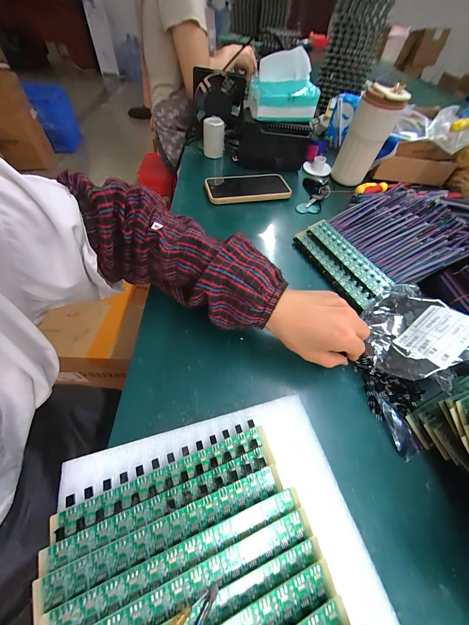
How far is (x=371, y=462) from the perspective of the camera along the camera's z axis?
0.22m

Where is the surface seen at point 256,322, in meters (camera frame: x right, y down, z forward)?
(0.022, 0.010, 0.231)

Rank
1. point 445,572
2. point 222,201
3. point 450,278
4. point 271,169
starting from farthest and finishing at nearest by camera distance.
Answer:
point 271,169
point 222,201
point 450,278
point 445,572

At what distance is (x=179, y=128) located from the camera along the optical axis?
2.938ft

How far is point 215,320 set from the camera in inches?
9.81

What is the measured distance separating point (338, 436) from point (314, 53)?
108.57 inches

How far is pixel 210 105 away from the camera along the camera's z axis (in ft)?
2.02

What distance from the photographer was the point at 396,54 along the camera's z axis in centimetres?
117.2

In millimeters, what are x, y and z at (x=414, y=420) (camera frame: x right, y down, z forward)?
(185, 111, 238)

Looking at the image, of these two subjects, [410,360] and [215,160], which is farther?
[215,160]

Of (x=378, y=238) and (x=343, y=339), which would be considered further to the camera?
(x=378, y=238)

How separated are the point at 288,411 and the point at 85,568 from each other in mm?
178

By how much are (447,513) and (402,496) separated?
0.124 feet

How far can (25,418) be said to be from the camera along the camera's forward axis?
0.813ft

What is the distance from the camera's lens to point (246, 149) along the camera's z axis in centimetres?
52.5

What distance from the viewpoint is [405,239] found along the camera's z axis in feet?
1.13

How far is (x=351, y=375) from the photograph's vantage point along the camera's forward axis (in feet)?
0.88

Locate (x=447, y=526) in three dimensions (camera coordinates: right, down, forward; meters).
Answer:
(0.180, 0.181, 0.195)

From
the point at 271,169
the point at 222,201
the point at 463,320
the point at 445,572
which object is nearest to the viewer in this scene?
the point at 445,572

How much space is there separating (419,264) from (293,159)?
14.82 inches

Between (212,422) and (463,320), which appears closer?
(212,422)

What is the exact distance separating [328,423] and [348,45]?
3.410 feet

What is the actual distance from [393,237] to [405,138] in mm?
314
